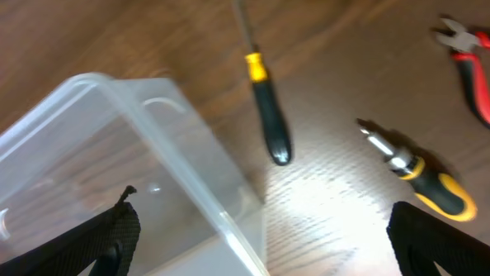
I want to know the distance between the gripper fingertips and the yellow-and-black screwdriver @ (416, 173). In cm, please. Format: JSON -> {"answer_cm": 17.8}
